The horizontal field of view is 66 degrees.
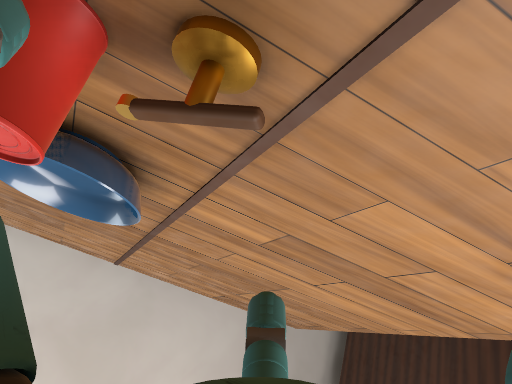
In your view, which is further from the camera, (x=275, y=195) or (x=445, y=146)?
(x=275, y=195)

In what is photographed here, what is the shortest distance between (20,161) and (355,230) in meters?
0.33

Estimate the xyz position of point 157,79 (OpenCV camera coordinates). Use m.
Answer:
(-0.073, -0.084, 0.296)

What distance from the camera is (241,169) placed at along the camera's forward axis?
1.255ft

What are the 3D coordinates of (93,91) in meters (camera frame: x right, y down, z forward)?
(-0.137, -0.085, 0.335)

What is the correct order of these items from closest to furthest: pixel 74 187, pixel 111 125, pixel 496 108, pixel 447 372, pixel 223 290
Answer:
pixel 496 108, pixel 111 125, pixel 74 187, pixel 223 290, pixel 447 372

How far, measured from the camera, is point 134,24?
0.824 feet

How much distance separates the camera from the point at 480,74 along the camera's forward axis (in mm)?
214

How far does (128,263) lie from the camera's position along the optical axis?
3.465 ft

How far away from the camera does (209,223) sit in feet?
1.87

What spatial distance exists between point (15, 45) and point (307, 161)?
0.818ft

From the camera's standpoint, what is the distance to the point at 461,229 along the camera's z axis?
379 millimetres

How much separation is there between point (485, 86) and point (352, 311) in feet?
2.29

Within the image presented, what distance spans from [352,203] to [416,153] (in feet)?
0.36

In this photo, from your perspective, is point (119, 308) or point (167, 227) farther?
point (119, 308)

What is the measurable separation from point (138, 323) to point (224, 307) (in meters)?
0.37

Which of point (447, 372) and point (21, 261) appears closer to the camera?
point (447, 372)

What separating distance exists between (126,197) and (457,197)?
1.018ft

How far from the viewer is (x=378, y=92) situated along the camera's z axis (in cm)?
24.7

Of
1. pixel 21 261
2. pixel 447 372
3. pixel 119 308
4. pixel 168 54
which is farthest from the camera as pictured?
pixel 119 308

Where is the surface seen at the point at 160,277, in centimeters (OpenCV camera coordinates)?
(-26.9, 24.1, 112.2)

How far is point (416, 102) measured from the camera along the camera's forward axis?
24.6 cm

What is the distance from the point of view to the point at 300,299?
873mm
